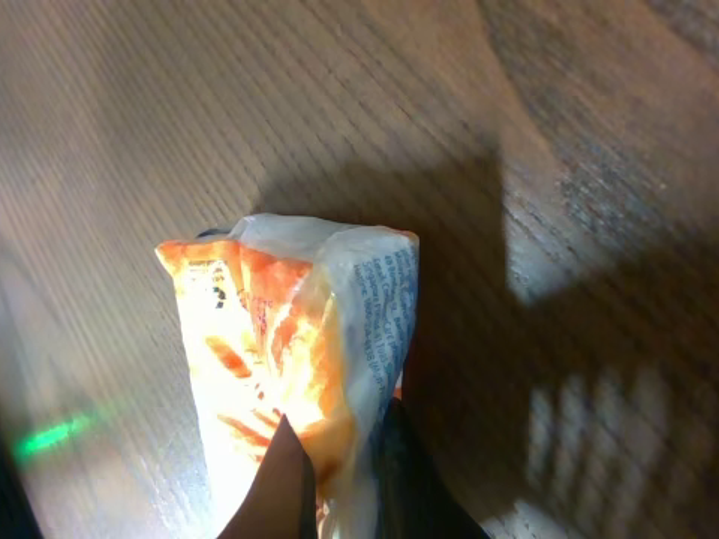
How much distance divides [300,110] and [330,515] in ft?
0.244

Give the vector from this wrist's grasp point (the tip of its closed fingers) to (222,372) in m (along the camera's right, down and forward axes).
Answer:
(-0.023, -0.013, 0.004)

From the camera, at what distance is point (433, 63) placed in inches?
3.12

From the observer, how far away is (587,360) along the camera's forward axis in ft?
0.246

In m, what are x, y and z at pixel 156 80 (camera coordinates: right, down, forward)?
(-0.053, -0.050, 0.124)

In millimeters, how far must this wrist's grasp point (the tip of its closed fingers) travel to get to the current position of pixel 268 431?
13

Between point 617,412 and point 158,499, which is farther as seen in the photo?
point 158,499

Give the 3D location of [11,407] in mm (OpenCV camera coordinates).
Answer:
(-211, 84, 281)

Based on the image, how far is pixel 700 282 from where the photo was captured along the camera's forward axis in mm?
65

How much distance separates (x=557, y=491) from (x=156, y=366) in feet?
0.411

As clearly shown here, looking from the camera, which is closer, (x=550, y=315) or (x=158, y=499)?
(x=550, y=315)

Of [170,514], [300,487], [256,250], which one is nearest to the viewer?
[300,487]

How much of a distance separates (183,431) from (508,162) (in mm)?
134

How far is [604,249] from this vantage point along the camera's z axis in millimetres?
70

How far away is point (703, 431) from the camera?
68 millimetres

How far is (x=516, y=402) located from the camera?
8.4 cm

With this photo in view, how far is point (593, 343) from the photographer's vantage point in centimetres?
7.4

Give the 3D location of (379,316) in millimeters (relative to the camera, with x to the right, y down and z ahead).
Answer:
(3, 7, 75)

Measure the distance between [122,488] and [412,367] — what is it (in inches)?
6.67

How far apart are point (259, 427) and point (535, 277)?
0.195 ft

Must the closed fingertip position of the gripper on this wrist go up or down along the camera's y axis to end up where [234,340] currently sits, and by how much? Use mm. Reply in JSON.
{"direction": "up", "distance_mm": 21}

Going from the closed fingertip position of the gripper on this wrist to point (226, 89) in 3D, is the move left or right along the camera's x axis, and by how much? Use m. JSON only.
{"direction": "left", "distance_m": 0.025}

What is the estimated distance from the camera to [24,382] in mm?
253

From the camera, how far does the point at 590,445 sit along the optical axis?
0.078m

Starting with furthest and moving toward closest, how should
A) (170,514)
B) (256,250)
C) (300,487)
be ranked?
(170,514) > (256,250) > (300,487)

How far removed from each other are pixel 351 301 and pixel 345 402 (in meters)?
0.015

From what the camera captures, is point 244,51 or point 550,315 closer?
point 550,315
